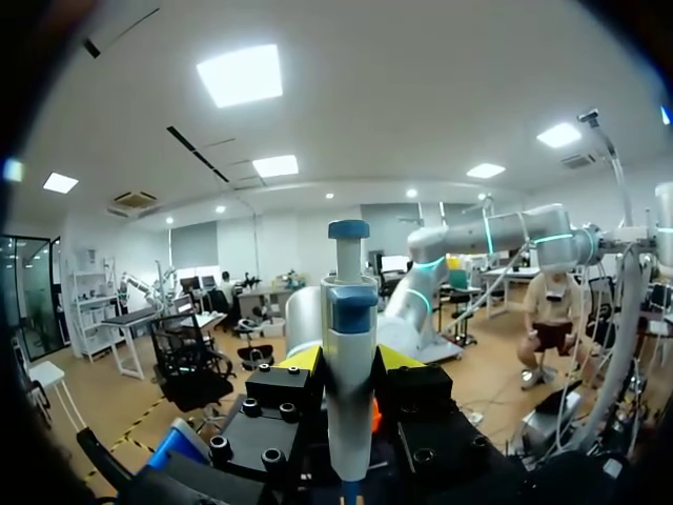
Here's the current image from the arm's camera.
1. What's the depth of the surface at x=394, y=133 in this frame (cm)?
Approximately 234.3 centimeters
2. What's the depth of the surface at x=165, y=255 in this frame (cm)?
Approximately 455.7 centimeters
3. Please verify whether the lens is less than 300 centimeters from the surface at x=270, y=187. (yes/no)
No
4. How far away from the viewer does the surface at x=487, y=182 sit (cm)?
Approximately 421.0 centimeters
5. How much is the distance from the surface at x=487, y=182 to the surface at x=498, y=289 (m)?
Approximately 2.469 meters
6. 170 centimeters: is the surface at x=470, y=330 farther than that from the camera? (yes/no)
Yes
